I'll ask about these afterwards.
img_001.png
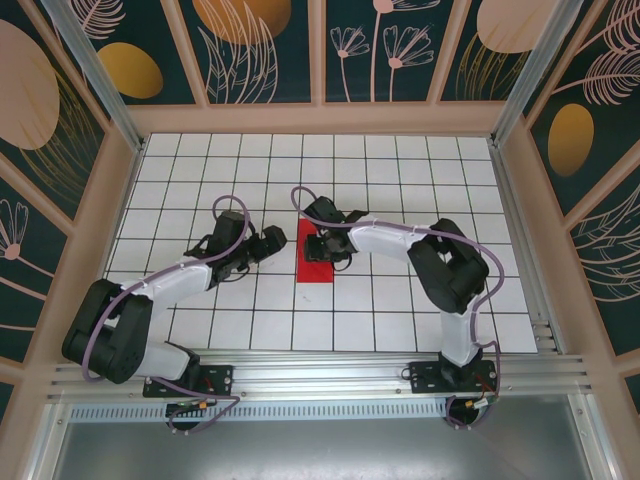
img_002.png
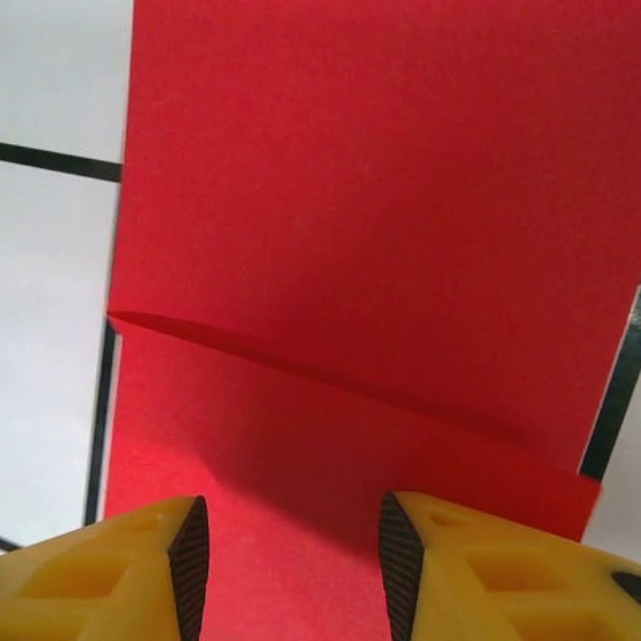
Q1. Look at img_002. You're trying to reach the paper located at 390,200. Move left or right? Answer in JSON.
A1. {"estimate": "right"}

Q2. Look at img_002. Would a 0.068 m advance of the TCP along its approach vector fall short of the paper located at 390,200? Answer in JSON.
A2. {"estimate": false}

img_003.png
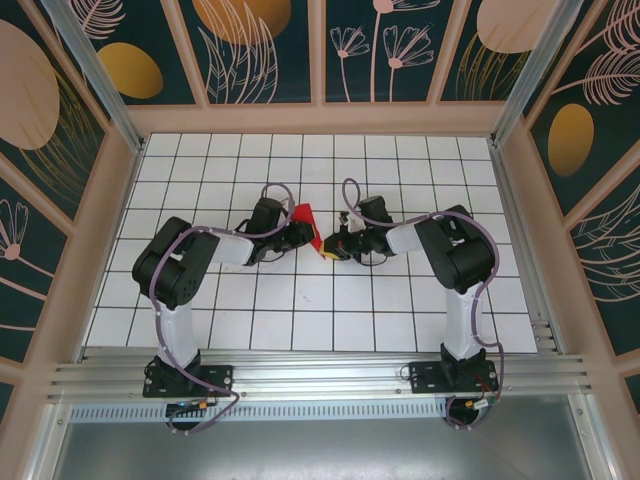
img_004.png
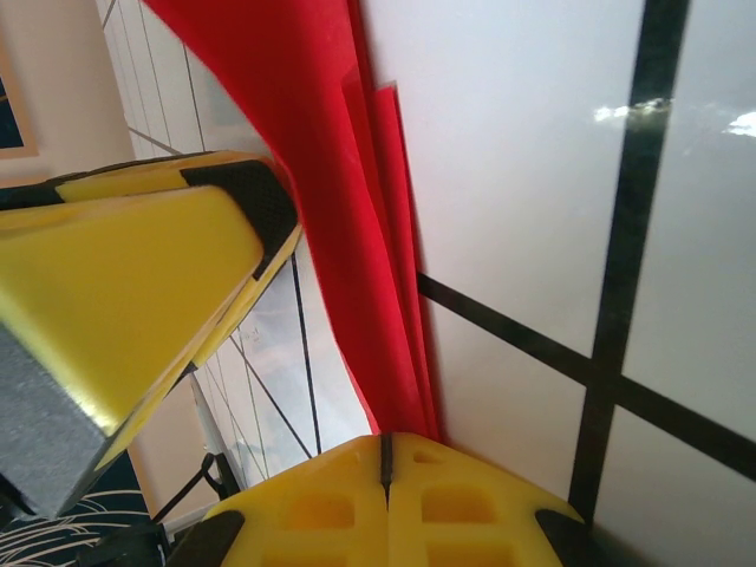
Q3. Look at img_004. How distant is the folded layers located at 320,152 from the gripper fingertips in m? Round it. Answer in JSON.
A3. {"estimate_m": 0.06}

